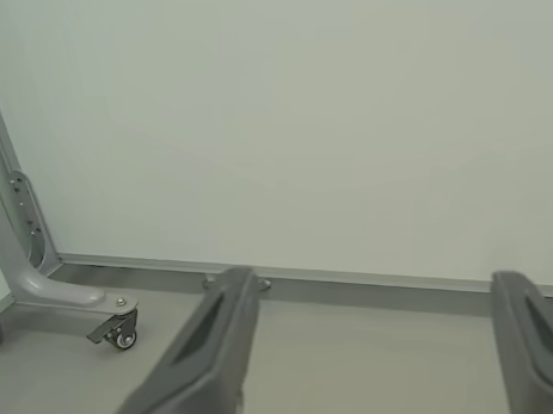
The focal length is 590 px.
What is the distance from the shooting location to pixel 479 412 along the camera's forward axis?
0.698 meters

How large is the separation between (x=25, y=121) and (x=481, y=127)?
2.274 feet

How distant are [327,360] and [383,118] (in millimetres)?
353

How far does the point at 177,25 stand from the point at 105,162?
260 mm

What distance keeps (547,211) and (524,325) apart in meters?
0.729

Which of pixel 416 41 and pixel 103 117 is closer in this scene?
pixel 416 41

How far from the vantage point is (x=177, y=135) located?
2.912ft

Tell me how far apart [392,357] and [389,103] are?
356 millimetres

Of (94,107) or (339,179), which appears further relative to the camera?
(94,107)

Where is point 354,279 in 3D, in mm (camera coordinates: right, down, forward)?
(122, 115, 897)

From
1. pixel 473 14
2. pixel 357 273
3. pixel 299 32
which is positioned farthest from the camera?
pixel 357 273

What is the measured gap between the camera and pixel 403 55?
0.725 meters

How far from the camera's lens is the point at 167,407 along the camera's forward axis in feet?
0.266

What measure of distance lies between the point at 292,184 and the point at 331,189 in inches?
2.33

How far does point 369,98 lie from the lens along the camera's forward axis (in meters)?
0.764

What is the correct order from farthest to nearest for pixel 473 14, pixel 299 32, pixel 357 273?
1. pixel 357 273
2. pixel 299 32
3. pixel 473 14

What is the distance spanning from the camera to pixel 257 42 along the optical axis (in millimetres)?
784

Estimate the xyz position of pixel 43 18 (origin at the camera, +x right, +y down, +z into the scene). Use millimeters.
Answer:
(-323, -263, 878)

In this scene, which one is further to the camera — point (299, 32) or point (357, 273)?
point (357, 273)

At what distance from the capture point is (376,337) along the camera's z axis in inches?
33.86

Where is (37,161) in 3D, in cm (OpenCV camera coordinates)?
(-38.0, -7.1, 100.1)

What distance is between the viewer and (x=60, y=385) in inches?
34.72

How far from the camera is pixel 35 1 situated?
2.853 feet
